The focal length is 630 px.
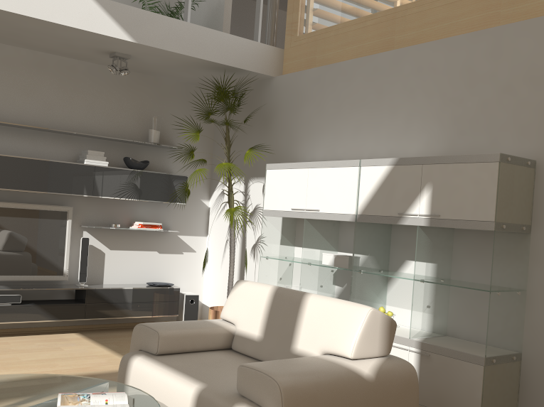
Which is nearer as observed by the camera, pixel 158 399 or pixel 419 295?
pixel 158 399

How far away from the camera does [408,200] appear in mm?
4385

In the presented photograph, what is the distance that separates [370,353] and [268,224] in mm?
2737

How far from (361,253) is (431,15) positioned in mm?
1955

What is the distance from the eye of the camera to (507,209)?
12.7 feet

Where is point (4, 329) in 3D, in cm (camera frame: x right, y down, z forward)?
(-252, 120, 598)

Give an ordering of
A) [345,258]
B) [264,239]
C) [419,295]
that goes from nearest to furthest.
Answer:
[419,295], [345,258], [264,239]

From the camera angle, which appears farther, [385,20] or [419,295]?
[385,20]

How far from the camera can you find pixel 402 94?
5035mm

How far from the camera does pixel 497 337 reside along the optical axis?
3.86 meters

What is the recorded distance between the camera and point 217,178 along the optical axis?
719 centimetres

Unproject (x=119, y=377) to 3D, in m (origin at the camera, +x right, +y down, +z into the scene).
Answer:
(-0.89, 1.02, 3.66)

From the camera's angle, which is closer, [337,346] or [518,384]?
[337,346]

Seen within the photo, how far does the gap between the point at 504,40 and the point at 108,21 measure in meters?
3.18

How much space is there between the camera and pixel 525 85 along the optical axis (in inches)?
164

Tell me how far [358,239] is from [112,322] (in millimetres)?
3121

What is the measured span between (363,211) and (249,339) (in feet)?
4.92

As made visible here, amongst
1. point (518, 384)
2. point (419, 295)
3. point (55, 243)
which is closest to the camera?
point (518, 384)

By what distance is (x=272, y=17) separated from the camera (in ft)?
21.9

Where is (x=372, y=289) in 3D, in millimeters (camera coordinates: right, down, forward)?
(786, 674, 4900)

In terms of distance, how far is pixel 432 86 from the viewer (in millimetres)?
4799

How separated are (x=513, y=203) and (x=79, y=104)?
4.34 m

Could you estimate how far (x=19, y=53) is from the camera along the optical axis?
604cm
